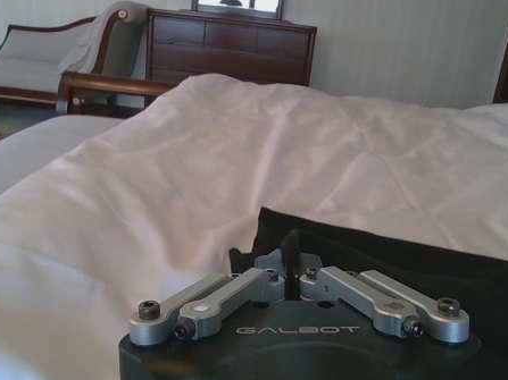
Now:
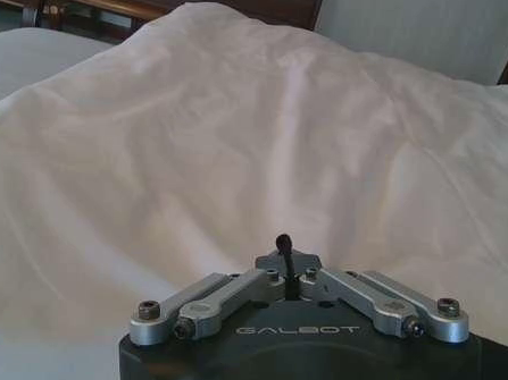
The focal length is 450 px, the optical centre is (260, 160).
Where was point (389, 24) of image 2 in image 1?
[378, 70]
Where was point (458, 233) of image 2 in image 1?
[390, 198]
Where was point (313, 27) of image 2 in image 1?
[307, 82]
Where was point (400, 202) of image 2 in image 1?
[349, 185]
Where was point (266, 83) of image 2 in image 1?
[255, 126]
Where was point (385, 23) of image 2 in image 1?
[375, 70]
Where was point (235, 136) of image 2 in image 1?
[230, 159]
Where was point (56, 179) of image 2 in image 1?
[118, 181]
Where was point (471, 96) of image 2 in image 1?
[438, 118]
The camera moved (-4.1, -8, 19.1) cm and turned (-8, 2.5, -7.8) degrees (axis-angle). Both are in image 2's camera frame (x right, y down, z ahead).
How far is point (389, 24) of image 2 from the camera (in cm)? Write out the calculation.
Same point in image 1: (378, 70)
Lens distortion: small
With the camera's turn undone = (378, 70) rotated by (8, -2.5, 7.8) degrees = (377, 20)
Parallax in x = 377 − 389 = -12 px
Pixels from centre = 377 − 260 = 117 px
Depth = (focal length × move right − pixels from centre × move ahead) / parallax = (450 × (-4.1) − 117 × 19.1) / (-12) = (-1845 − 2234.7) / (-12) = -4079.7 / (-12) = 340.0 cm
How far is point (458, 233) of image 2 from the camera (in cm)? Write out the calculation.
Same point in image 1: (390, 198)
Lens distortion: small
With the camera's turn undone = (390, 198) rotated by (8, -2.5, 7.8) degrees = (366, 151)
Parallax in x = 366 − 458 = -92 px
Pixels from centre = 366 − 260 = 106 px
Depth = (focal length × move right − pixels from centre × move ahead) / parallax = (450 × (-4.1) − 106 × 19.1) / (-92) = (-1845 − 2024.6) / (-92) = -3869.6 / (-92) = 42.1 cm
